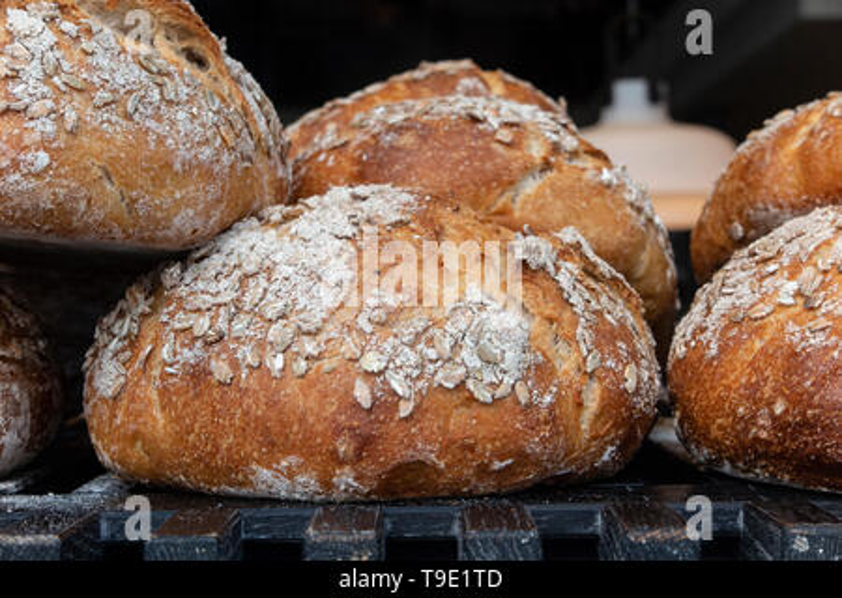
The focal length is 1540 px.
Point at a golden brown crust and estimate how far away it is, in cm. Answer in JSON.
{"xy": [367, 361], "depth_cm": 63.2}
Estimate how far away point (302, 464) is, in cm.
63.6
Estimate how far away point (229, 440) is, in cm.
64.6
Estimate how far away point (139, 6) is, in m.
0.68
